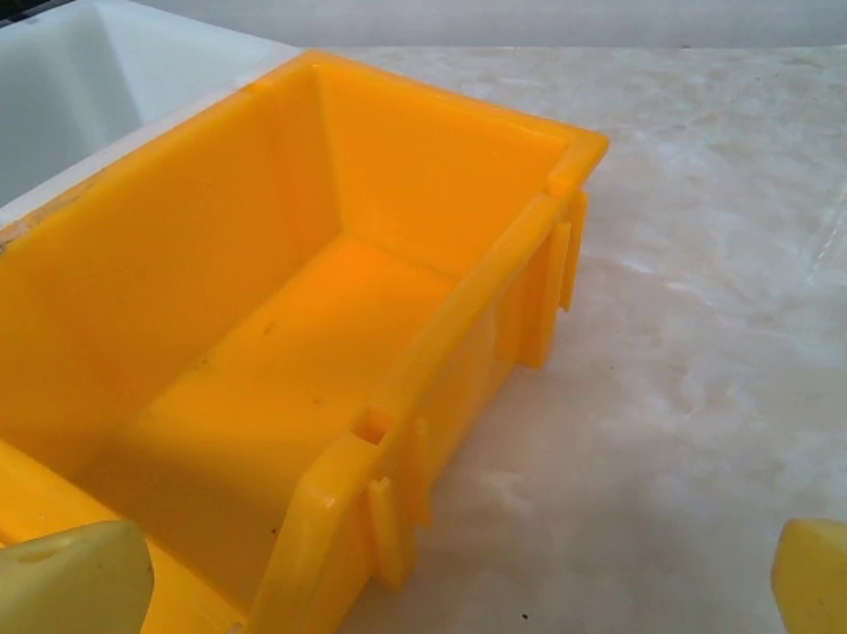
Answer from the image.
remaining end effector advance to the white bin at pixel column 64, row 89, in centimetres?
22.3 centimetres.
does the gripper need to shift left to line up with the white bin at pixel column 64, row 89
Yes.
